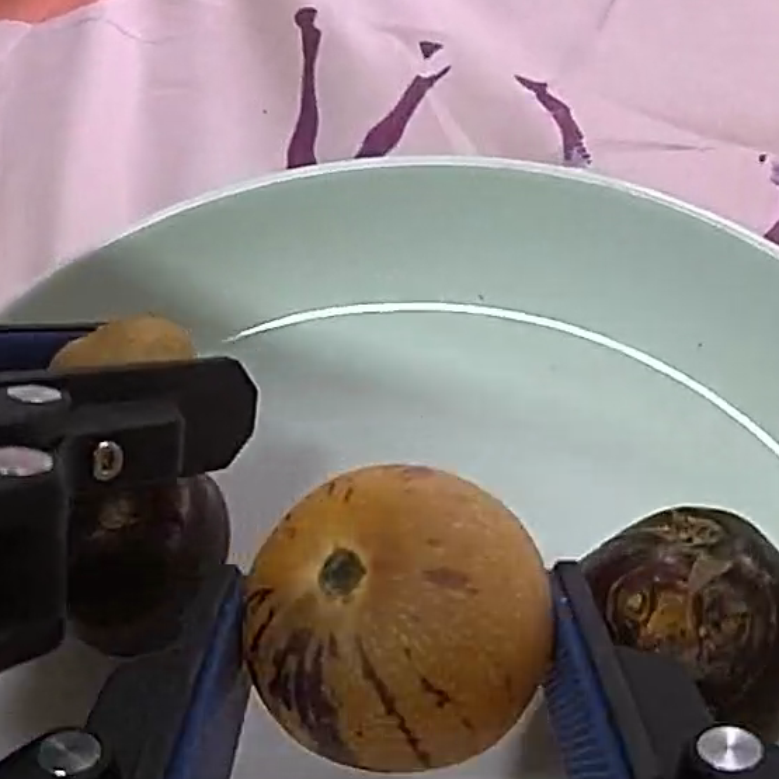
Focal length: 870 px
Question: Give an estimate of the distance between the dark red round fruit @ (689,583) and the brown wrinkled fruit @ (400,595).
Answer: ~54 millimeters.

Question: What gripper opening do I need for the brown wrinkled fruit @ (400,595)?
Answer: ~40 millimeters.

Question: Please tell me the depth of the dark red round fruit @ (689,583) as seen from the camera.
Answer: ~128 millimeters.

